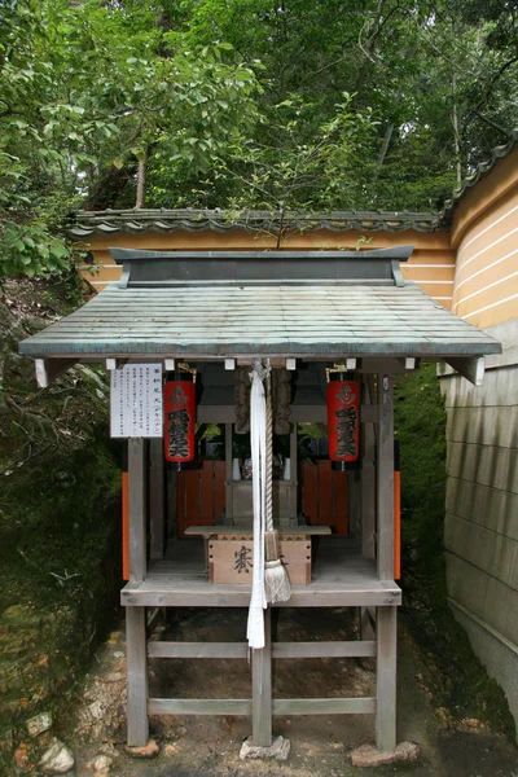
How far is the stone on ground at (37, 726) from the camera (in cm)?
466.0
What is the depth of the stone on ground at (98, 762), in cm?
472.5
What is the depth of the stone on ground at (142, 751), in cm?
488.3
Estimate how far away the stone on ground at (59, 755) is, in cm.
460.9
